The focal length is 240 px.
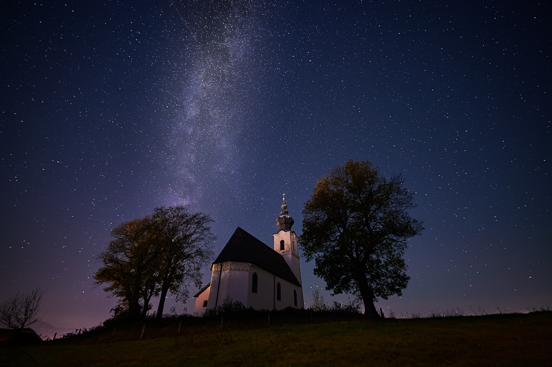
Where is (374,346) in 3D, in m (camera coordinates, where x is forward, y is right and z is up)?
(10.65, 4.40, -7.26)

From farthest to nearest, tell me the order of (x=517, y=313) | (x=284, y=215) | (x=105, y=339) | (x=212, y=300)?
(x=284, y=215), (x=212, y=300), (x=105, y=339), (x=517, y=313)

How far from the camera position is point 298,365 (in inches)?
369

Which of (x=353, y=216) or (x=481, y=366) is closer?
(x=481, y=366)

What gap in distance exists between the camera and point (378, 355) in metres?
9.65

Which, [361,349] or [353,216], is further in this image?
[353,216]

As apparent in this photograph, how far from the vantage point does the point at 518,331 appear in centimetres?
1104

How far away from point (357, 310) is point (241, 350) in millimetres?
13459

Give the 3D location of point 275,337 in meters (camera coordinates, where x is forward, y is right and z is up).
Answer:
(14.39, -0.02, -9.26)

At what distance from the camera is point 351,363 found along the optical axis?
9.16m

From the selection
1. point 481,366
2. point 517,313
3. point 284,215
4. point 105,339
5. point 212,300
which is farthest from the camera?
point 284,215

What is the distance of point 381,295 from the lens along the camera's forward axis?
1972 centimetres

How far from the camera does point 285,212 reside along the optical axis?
49.3 meters

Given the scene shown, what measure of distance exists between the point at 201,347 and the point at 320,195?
14.9 meters

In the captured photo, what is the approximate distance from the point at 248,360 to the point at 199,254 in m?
18.2

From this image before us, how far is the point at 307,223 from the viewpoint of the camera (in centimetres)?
2300

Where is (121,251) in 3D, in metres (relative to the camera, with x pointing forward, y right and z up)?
(27.05, -17.39, -7.70)

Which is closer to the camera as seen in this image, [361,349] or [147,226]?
[361,349]

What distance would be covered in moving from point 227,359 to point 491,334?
11962mm

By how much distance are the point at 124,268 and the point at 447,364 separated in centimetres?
2901

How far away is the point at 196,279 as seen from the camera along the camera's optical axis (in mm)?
26953

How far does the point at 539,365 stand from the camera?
7715 mm

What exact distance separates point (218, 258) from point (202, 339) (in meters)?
15.2
